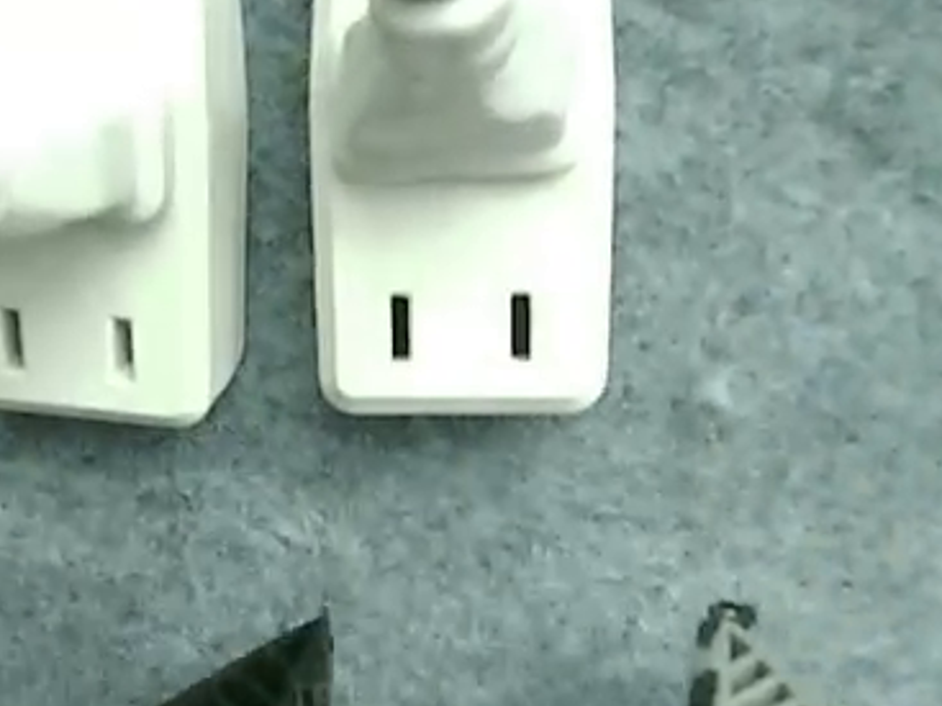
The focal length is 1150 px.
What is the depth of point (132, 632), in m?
0.149
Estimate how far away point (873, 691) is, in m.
0.140
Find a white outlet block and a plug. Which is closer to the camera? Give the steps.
White outlet block: at (463, 291), depth ≈ 11.1 cm
Plug: at (463, 29), depth ≈ 7.9 cm
Depths: 7.9 < 11.1
Closer: plug
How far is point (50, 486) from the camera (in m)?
0.145
